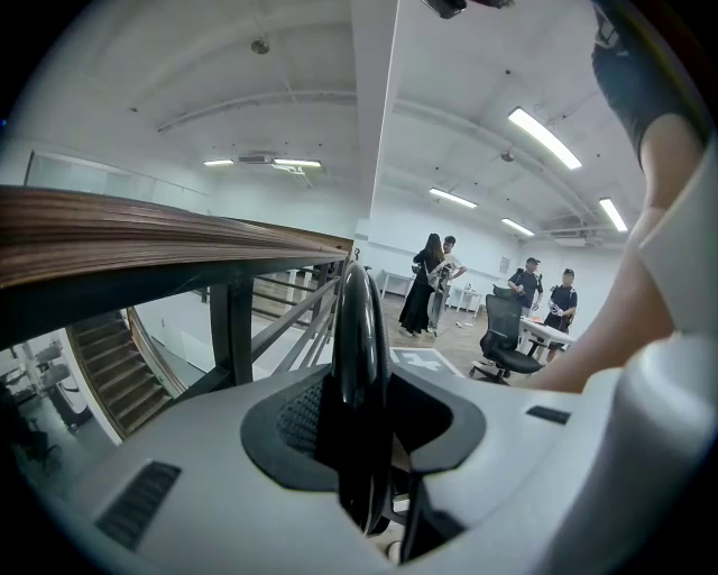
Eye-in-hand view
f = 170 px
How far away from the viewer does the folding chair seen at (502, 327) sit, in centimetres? 153.4
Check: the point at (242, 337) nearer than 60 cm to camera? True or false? True
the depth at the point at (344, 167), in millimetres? 4042
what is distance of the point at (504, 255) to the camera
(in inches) 195.8
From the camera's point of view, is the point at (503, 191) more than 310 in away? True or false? False
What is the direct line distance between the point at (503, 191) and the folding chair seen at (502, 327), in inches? 152.2
